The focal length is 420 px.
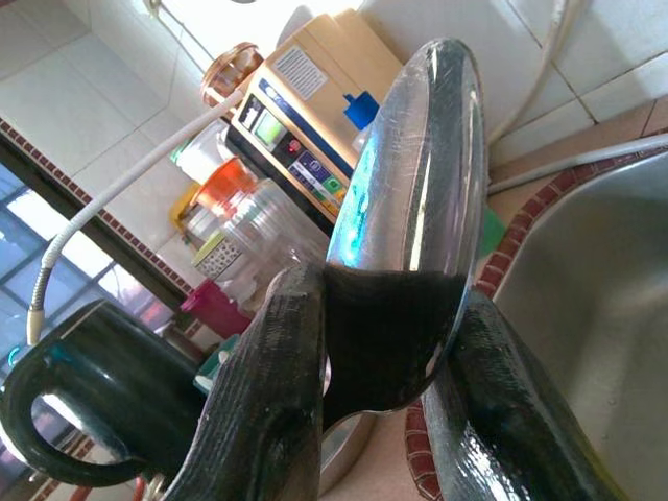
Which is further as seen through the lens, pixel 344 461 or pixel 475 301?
pixel 344 461

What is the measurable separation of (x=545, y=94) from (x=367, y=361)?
0.455 m

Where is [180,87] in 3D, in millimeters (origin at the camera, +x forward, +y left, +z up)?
(894, 328, 341)

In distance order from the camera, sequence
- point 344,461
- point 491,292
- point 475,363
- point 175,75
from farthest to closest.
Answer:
point 175,75, point 491,292, point 344,461, point 475,363

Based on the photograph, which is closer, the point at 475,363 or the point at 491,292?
the point at 475,363

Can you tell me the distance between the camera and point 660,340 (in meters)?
0.369

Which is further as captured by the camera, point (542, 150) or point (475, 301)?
point (542, 150)

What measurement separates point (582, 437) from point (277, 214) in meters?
0.431

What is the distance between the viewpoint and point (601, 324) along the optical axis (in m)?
0.398

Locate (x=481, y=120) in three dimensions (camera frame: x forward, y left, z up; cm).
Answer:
(8.0, -2.9, 2.4)

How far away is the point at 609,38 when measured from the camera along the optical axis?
36.8 cm

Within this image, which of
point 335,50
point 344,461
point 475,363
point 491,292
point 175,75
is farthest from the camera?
point 175,75

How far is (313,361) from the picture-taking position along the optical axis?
0.063 meters

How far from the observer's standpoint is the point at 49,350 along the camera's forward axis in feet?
1.619

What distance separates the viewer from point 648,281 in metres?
0.388

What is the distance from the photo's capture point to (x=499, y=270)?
0.382 metres

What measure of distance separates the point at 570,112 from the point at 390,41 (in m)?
0.220

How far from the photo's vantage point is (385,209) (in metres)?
0.083

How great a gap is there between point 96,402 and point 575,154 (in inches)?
23.83

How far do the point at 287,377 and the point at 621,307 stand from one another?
442mm

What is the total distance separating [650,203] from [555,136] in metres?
0.136

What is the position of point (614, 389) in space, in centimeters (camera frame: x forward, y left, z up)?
(36.7, -24.8, -12.7)

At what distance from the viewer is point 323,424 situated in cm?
7.7
